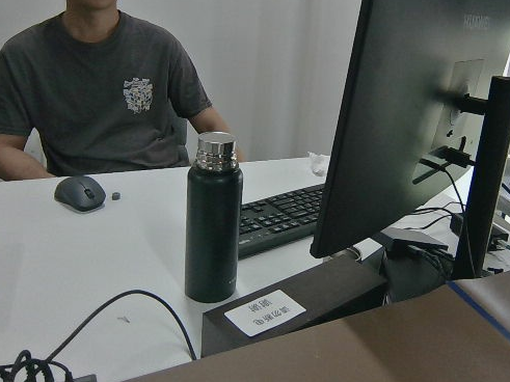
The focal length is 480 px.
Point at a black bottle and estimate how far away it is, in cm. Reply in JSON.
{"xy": [214, 218], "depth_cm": 60.6}
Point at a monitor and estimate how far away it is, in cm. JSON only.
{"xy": [425, 107], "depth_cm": 59.1}
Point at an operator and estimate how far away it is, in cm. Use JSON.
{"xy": [92, 88], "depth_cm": 124.6}
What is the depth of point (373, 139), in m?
0.521
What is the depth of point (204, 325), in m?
0.525
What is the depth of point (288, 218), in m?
0.866
